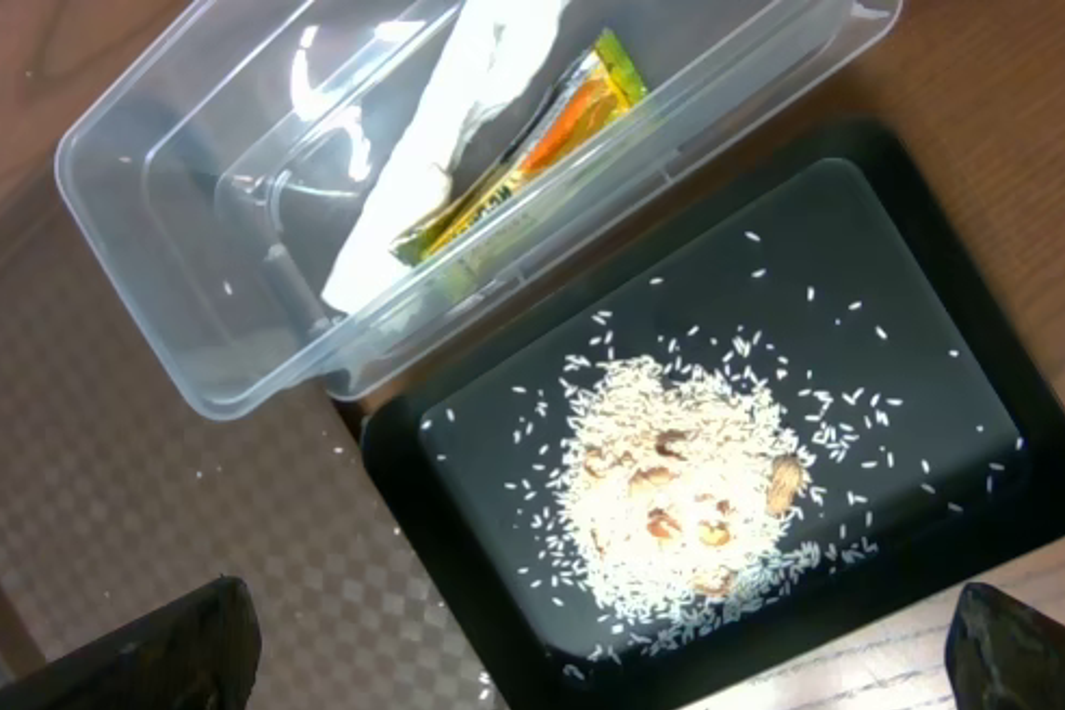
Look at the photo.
Along whichever side is longest, how long is the black tray in inches? Answer in JSON.
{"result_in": 11.1}

Grasp planning: width of the black tray in inches? Answer in JSON.
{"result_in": 7.9}

